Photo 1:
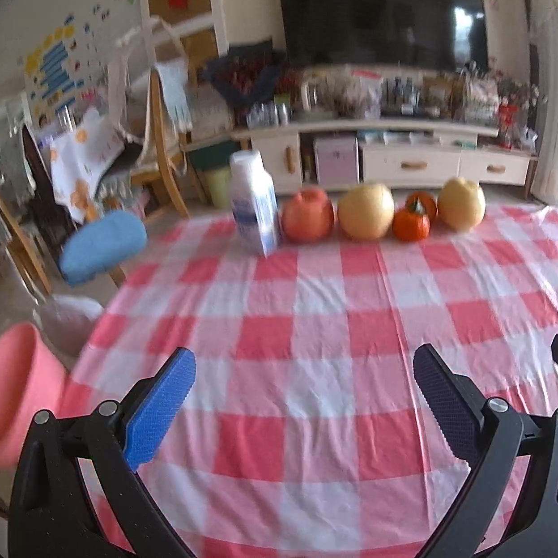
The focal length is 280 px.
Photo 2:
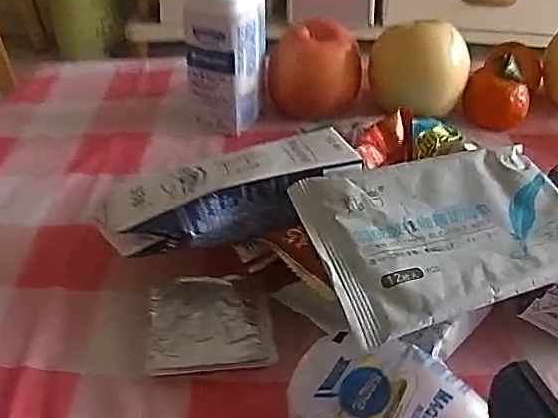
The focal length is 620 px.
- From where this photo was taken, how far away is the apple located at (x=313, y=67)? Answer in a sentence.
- Its depth is about 43.9 cm.
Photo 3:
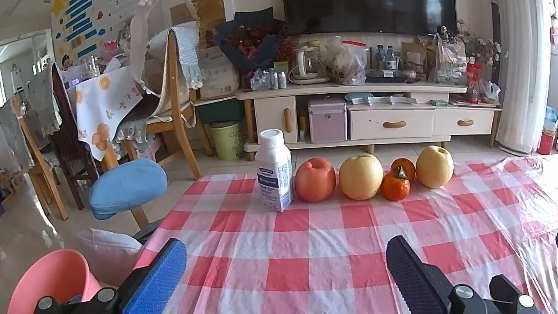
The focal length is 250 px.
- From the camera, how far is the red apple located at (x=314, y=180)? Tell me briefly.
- Roughly 42.0 cm.
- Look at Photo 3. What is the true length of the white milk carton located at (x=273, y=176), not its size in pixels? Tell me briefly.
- Looks like 14.2 cm.
